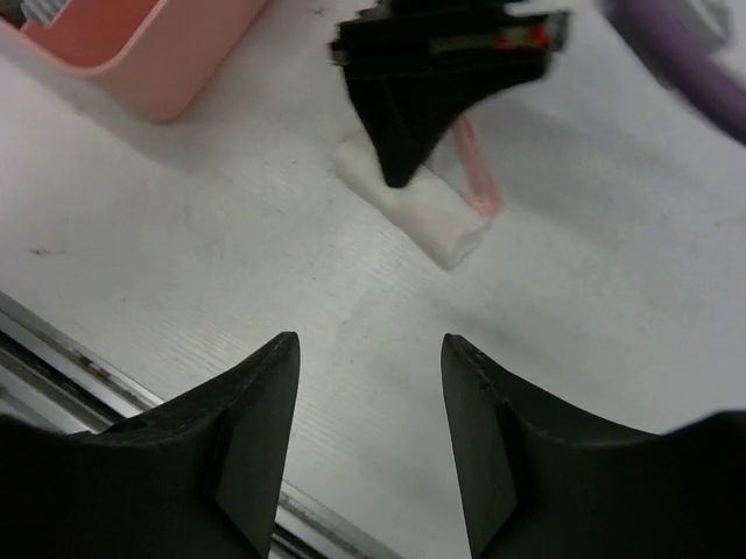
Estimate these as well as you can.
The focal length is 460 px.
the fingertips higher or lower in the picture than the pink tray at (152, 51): lower
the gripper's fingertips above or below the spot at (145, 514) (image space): above
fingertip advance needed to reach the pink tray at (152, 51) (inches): 7.3
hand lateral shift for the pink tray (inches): 4.8 left
